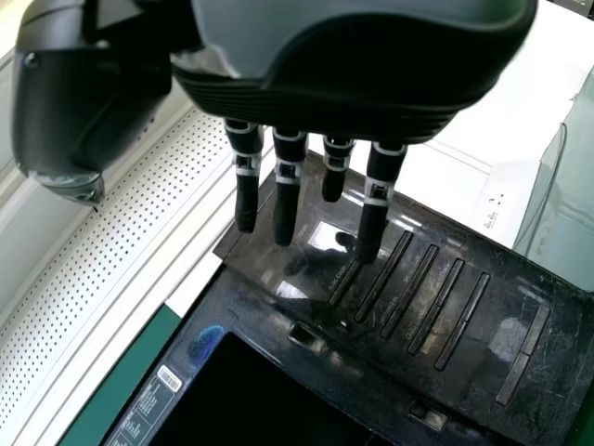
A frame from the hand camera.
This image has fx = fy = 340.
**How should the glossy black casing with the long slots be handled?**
It should be held gently by its edges so that its shiny surface is not scratched further.

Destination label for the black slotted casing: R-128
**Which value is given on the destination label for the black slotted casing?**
The destination label gives the value R-128.

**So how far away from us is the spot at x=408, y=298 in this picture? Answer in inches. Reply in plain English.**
Roughly 7.3 in.

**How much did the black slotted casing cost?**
The photo cannot show its price.

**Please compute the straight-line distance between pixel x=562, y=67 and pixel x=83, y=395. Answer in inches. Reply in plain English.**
I'd say 58.5 in.

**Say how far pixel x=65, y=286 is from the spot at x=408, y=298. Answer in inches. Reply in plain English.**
The distance is about 36.5 in.

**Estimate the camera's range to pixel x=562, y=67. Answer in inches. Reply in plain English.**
About 28.8 in.

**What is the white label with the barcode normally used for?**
It is normally used to identify an item when it is scanned.

